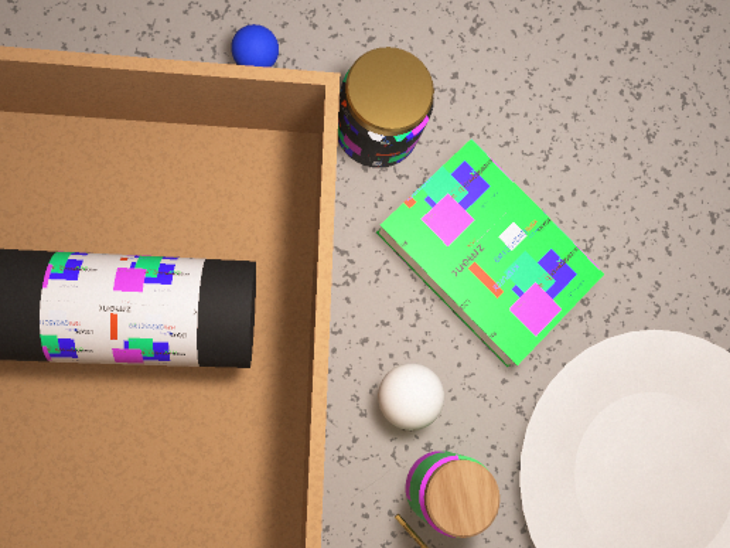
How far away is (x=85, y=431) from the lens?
70.0 centimetres

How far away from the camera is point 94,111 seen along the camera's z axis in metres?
0.726

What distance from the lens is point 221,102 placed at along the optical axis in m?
0.693

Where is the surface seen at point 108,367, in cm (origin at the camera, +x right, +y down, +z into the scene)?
(-21.7, 7.9, 71.0)

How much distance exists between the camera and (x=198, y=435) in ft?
2.325

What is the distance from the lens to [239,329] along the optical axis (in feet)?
2.106

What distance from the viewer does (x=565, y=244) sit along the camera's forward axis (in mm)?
736

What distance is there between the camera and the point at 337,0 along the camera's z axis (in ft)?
2.582

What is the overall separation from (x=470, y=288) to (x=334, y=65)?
24.7cm

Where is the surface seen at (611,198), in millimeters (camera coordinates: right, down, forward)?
(237, -72, 783)

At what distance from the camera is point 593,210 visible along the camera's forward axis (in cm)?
77.9

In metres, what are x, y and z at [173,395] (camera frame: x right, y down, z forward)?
(-0.163, 0.103, 0.712)

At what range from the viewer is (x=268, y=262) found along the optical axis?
2.420 feet
